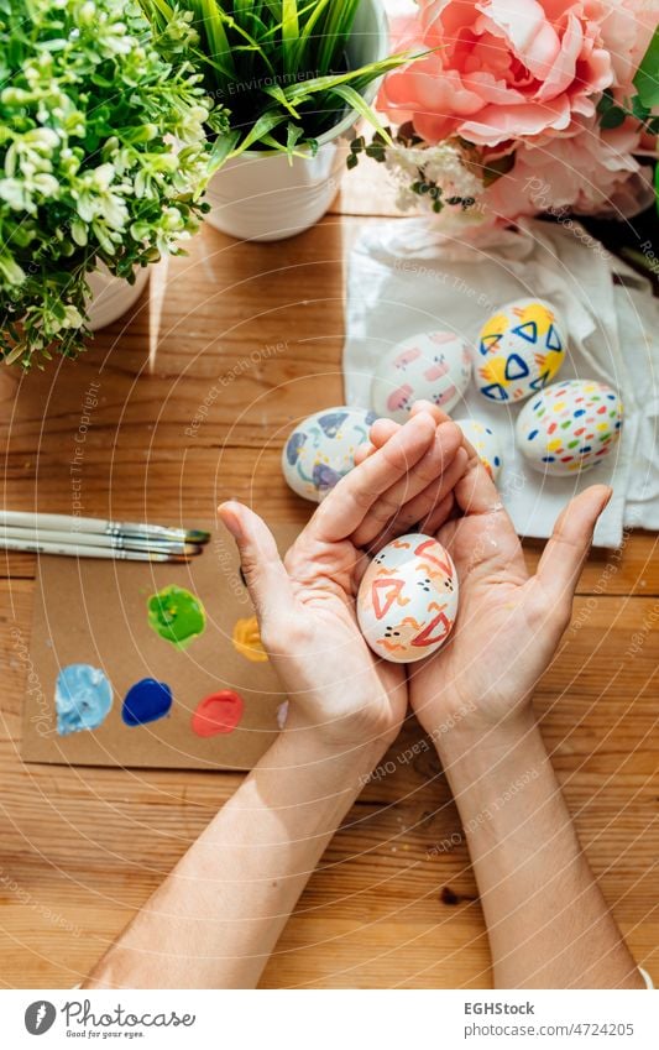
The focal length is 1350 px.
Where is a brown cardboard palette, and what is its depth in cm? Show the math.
Pixel: (137, 652)
Endpoints: (31, 642), (278, 684)
Apparent size = √((278 − 31)² + (684 − 642)²) = 251 px
Real size ≈ 12.6 cm
Distance from the camera = focal length × real size / apparent size = 1350 × 12.6 / 251 = 67.8 cm
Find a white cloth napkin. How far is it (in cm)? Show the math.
Pixel: (495, 277)
Endpoints: (369, 225), (658, 463)
Apparent size = √((658 − 369)² + (463 − 225)²) = 374 px
Real size ≈ 19.3 cm
Distance from the camera = focal length × real size / apparent size = 1350 × 19.3 / 374 = 69.7 cm
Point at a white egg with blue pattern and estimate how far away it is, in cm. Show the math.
Pixel: (324, 449)
Endpoints: (292, 489), (359, 408)
Apparent size = √((359 − 292)² + (489 − 408)²) = 105 px
Real size ≈ 5.1 cm
Distance from the camera = focal length × real size / apparent size = 1350 × 5.1 / 105 = 65.6 cm
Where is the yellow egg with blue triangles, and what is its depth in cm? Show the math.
Pixel: (519, 350)
Endpoints: (490, 400), (547, 302)
Apparent size = √((547 − 490)² + (400 − 302)²) = 113 px
Real size ≈ 5.5 cm
Distance from the camera = focal length × real size / apparent size = 1350 × 5.5 / 113 = 65.7 cm
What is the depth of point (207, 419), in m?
0.695
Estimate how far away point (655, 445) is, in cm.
68.9
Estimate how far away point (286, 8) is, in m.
0.574
